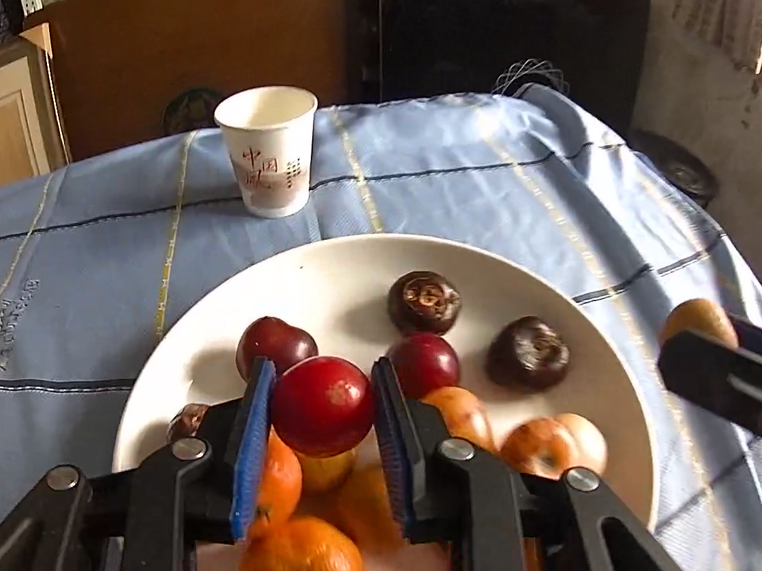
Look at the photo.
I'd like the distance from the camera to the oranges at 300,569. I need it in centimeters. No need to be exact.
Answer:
Close to 12 centimeters.
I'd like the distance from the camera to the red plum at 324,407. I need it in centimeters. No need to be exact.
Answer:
Close to 10 centimeters.
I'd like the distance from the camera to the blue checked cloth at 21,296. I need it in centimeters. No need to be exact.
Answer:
Close to 27 centimeters.
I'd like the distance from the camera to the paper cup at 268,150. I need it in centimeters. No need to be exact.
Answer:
Close to 27 centimeters.
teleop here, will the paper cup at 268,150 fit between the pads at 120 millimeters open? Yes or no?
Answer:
Yes.
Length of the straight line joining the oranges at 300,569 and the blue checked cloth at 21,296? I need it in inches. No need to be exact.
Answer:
roughly 11 inches
